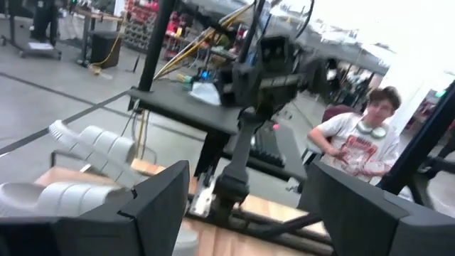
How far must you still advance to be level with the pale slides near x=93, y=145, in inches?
roughly 8.2 in

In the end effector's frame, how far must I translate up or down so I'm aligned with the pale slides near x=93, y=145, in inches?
3.1 in down

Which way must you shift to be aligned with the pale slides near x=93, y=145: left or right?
left

